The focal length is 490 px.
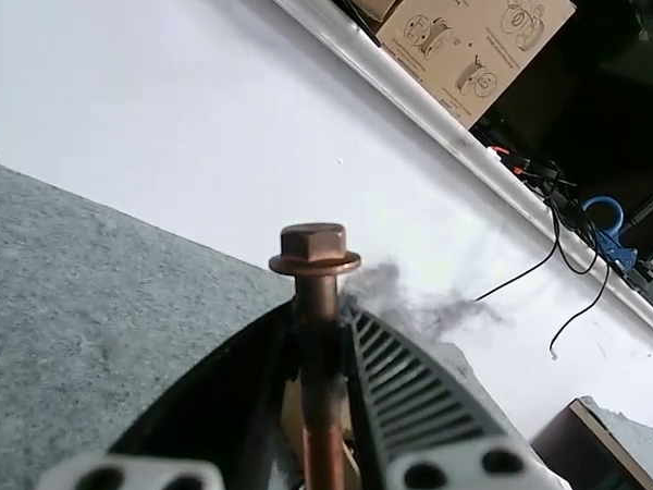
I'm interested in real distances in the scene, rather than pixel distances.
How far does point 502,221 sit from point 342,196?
0.954ft

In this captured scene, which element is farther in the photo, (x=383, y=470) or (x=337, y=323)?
(x=337, y=323)

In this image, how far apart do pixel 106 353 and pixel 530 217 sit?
0.622 metres

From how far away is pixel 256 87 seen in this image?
1.485ft

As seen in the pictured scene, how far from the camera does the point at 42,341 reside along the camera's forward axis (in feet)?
0.889

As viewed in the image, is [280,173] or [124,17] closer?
[124,17]

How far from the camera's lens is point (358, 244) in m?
0.630

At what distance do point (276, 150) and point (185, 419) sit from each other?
0.429 m

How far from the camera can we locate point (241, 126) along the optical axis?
0.468 m

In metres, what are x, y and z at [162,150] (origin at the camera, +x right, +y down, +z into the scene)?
(-0.148, -0.085, 0.449)

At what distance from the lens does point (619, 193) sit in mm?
919

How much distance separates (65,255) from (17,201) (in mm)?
56

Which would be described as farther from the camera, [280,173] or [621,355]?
[621,355]

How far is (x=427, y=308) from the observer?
764 millimetres

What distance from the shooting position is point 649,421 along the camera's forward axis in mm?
1343

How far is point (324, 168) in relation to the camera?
539 millimetres

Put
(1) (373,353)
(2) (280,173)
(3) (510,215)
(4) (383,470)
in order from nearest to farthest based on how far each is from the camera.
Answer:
(4) (383,470), (1) (373,353), (2) (280,173), (3) (510,215)

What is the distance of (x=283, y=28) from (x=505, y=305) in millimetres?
604

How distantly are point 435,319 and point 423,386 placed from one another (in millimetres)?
711

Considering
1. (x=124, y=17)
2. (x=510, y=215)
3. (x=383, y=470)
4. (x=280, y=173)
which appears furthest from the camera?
(x=510, y=215)

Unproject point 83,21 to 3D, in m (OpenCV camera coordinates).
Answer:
(-0.179, -0.165, 0.366)

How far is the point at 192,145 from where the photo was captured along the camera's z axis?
1.503 feet

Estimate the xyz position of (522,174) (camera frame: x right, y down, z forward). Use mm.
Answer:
(273, -98, 682)
